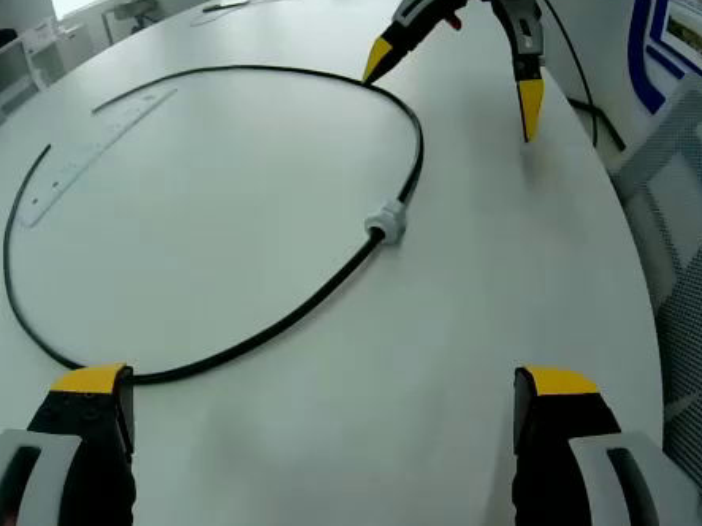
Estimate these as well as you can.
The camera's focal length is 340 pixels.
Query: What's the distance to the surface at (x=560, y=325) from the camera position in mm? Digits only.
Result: 179
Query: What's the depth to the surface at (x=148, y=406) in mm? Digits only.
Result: 157
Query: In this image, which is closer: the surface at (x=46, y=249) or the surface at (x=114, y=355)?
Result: surface at (x=114, y=355)
